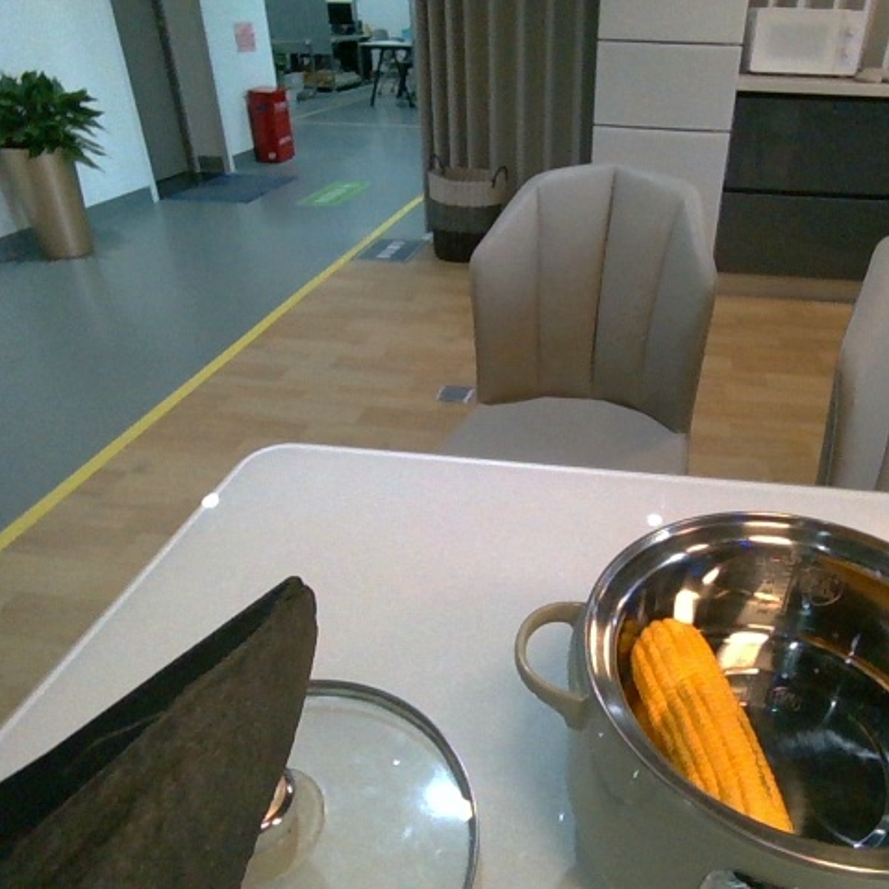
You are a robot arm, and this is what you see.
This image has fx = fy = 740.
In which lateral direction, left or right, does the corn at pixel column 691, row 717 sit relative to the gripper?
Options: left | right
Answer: right
